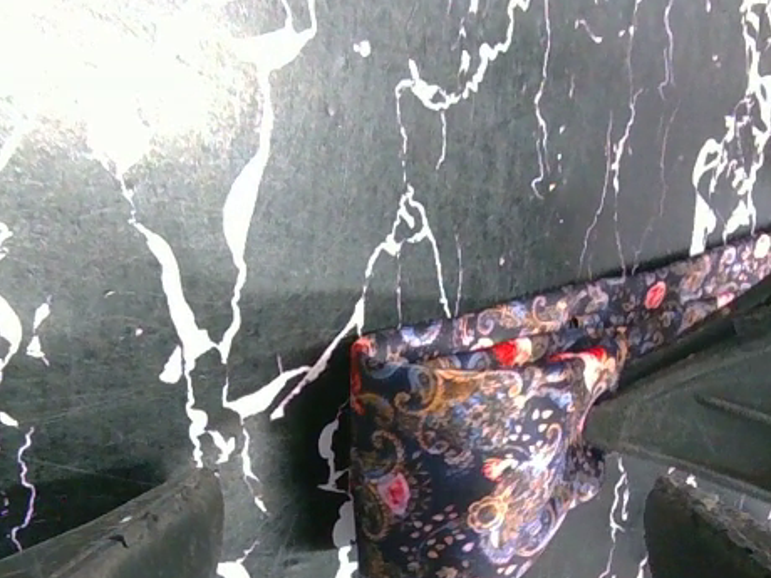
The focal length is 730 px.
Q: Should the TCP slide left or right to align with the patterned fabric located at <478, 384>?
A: right
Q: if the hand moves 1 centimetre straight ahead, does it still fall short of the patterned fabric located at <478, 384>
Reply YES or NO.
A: YES
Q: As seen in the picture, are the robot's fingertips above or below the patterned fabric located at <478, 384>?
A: below
